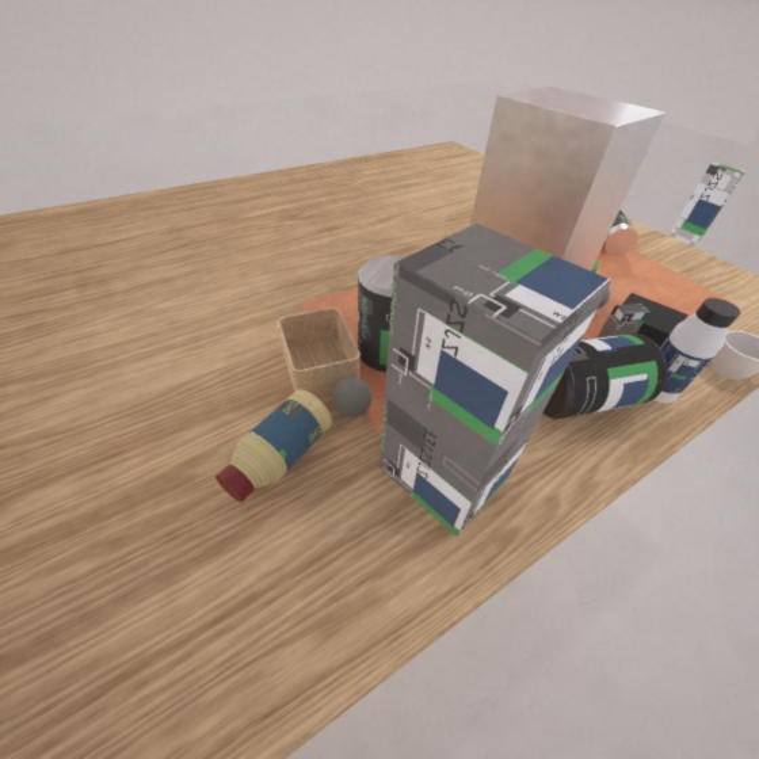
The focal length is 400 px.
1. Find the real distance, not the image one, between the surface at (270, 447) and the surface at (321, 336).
about 0.188 m
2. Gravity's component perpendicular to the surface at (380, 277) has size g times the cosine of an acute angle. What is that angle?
about 0 deg
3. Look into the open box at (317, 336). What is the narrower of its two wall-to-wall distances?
about 0.065 m
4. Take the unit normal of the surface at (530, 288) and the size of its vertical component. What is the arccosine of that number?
about 0 deg
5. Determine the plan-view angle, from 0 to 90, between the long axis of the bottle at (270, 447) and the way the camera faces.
about 32 deg
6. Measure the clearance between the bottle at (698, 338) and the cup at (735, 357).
about 0.063 m
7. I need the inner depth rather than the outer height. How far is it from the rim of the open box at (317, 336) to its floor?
about 0.044 m
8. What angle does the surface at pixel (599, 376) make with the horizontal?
about 41 deg
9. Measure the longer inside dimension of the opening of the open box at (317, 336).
about 0.087 m
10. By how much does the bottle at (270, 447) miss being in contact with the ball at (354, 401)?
about 0.017 m
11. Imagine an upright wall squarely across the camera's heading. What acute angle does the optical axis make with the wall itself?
about 44 deg
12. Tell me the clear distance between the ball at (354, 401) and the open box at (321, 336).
about 0.005 m
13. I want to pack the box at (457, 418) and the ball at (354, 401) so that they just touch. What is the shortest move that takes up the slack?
about 0.048 m
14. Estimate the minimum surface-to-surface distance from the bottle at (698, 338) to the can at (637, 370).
about 0.022 m
